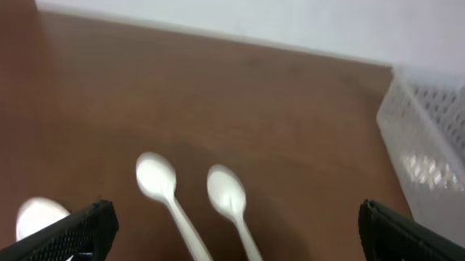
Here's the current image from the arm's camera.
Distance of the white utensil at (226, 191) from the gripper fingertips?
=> 18.3cm
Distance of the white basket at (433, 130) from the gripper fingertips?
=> 26.2cm
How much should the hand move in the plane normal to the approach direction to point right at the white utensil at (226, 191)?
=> 0.8cm to the left, 11.3cm down
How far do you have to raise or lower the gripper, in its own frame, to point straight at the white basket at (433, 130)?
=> 4.9cm down
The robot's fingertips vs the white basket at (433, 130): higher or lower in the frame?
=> lower
